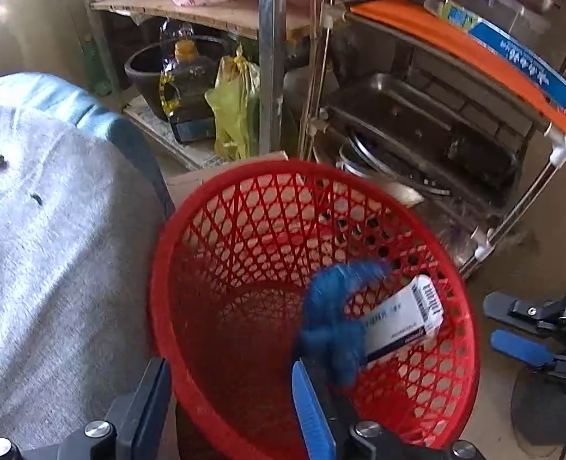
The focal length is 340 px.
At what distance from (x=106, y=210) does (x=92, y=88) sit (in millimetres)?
1554

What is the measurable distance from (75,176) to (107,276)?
8.0cm

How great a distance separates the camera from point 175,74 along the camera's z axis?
66.1 centimetres

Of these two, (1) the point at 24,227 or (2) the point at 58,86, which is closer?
(1) the point at 24,227

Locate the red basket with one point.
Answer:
(421, 419)

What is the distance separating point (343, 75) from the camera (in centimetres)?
77.3

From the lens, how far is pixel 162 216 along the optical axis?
7.81 inches

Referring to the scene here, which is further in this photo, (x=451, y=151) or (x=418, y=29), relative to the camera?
(x=451, y=151)

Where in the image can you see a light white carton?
[405,324]

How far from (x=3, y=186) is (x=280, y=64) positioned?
14.61 inches

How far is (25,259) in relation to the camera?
15.2 centimetres

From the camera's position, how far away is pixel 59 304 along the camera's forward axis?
0.135 meters

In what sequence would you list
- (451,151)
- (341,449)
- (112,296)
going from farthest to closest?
(451,151) → (112,296) → (341,449)

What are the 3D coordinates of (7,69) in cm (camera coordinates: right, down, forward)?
(-106.7, -73.4, 91.1)

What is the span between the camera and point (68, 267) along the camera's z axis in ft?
0.481

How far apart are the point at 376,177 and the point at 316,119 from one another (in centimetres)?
13.8

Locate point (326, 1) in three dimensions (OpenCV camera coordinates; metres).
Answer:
(0.067, -0.289, 0.349)

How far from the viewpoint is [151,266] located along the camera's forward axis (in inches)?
6.63

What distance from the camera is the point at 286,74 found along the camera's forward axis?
0.468m
